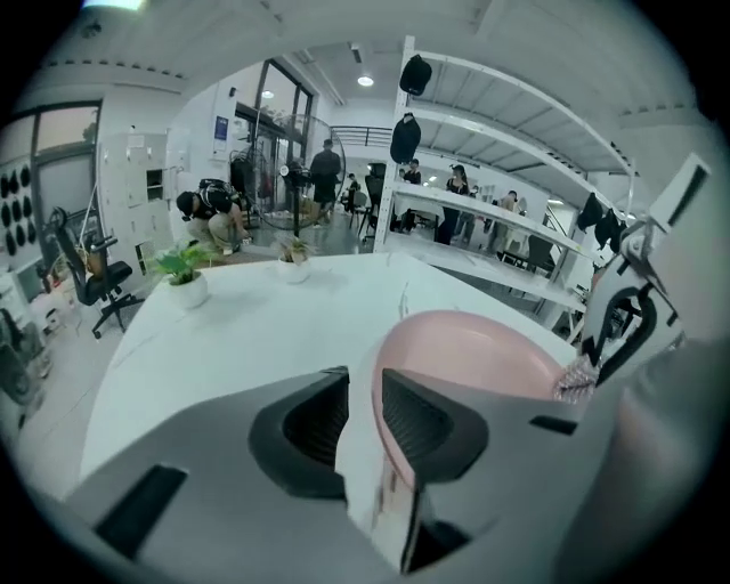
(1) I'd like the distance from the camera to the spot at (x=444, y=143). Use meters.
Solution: The spot at (x=444, y=143) sits about 0.940 m away.
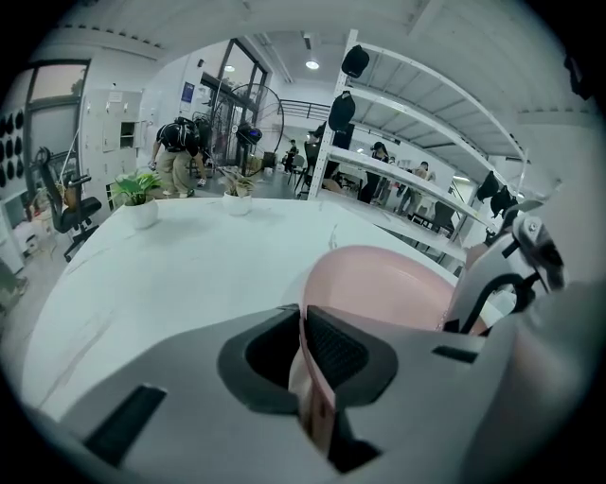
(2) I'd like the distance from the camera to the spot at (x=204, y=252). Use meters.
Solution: The spot at (x=204, y=252) sits about 0.167 m away.
